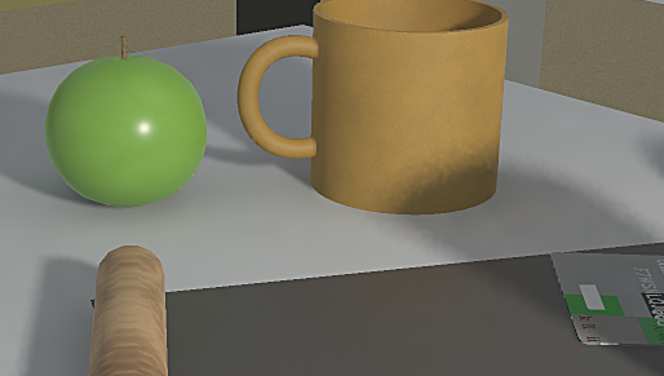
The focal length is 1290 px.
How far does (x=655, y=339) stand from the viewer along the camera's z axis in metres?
0.47

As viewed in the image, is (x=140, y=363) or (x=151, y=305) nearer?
(x=140, y=363)

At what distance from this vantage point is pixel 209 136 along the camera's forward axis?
696mm

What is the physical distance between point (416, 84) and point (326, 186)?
71 millimetres

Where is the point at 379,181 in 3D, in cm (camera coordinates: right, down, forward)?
(2.1, -0.3, 58.7)

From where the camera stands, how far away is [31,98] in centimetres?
75.6

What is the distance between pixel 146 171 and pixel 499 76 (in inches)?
6.55

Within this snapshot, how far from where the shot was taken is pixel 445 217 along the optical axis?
0.59 metres

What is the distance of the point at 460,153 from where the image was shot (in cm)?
58.7

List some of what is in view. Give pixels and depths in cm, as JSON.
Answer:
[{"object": "mug", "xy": [394, 101], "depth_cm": 57.3}, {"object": "card", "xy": [634, 301], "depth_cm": 50.3}]

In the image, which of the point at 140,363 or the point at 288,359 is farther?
the point at 288,359

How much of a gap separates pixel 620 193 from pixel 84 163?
0.26 m

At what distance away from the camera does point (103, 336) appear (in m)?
0.41

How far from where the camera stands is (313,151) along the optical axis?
0.61 meters

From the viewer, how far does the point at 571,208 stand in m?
0.60

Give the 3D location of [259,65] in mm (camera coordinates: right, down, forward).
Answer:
(-33, -56, 590)

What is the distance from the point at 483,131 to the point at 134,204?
0.16m
